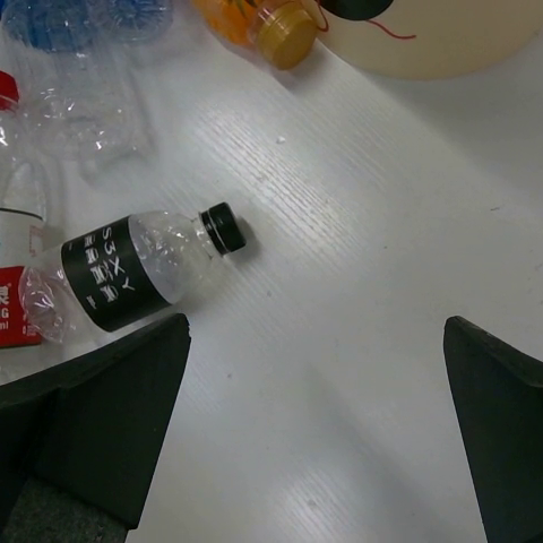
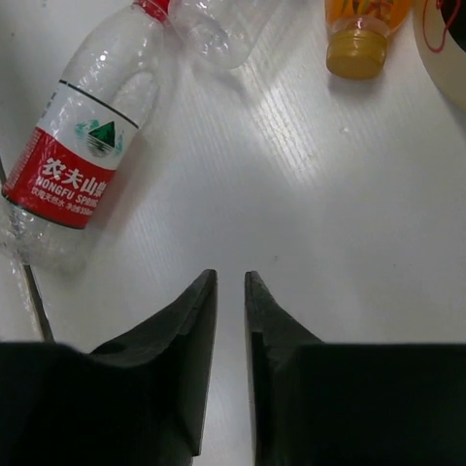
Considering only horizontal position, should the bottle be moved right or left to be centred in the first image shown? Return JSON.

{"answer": "right"}

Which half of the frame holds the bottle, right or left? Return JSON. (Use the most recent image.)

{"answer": "left"}

